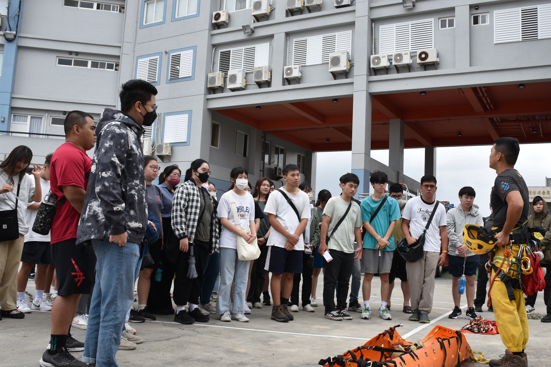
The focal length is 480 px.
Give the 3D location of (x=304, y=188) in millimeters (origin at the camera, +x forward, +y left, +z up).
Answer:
(8976, -545, -98)

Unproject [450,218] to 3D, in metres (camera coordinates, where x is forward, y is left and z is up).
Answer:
(7.80, -2.91, -0.57)

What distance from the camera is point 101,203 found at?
10.8 feet

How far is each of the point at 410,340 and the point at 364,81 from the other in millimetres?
14687

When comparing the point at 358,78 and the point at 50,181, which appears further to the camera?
the point at 358,78

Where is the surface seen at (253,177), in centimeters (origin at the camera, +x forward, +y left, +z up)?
(2607, 120, 35)

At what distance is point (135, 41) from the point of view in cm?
2494

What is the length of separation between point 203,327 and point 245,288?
0.94 metres

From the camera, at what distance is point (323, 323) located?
6420mm

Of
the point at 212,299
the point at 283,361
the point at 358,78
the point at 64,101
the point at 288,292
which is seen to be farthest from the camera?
the point at 64,101

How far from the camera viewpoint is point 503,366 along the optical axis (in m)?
3.89

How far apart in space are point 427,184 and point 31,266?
224 inches

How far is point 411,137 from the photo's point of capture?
26.2 meters

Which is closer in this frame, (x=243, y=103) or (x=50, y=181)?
(x=50, y=181)

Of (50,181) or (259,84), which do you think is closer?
(50,181)

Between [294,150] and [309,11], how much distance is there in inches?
433

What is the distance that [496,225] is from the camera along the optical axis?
4259 millimetres

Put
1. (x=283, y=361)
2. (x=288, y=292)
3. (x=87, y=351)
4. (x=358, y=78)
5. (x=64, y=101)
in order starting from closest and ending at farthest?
(x=87, y=351), (x=283, y=361), (x=288, y=292), (x=358, y=78), (x=64, y=101)

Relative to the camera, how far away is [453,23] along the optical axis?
18.0m

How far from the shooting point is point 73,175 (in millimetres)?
3808

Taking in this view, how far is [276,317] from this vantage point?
6.44m

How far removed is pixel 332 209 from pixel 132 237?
14.0ft

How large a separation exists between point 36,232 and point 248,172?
20887 mm
